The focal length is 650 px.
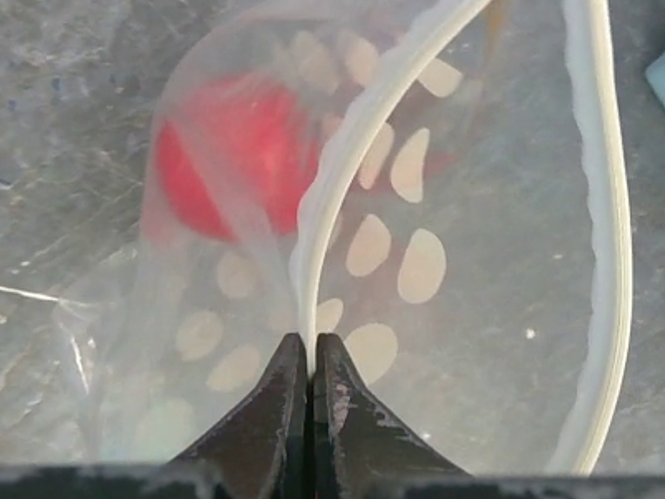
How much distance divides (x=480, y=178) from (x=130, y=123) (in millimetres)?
216

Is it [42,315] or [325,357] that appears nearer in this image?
[325,357]

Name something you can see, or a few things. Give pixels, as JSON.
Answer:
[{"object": "clear white-dotted zip-top bag", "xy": [211, 314]}]

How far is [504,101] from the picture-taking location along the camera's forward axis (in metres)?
0.413

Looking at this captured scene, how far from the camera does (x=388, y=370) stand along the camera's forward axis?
0.406m

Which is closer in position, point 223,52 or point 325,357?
point 325,357

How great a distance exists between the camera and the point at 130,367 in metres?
0.375

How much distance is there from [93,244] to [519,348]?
0.892 feet

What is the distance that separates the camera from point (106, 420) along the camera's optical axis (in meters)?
0.375

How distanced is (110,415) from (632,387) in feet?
1.134

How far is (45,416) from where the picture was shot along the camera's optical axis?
369mm

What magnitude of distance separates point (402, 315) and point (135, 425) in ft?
0.565

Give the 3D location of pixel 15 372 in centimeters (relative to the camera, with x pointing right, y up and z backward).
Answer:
(-18.2, -7.1, -36.6)

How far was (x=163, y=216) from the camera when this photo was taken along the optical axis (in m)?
0.376

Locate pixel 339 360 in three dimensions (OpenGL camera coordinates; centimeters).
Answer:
(0.1, -2.1, -12.2)

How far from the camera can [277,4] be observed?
1.286 feet

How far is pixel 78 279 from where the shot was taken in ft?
1.223

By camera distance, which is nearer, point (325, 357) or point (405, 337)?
point (325, 357)
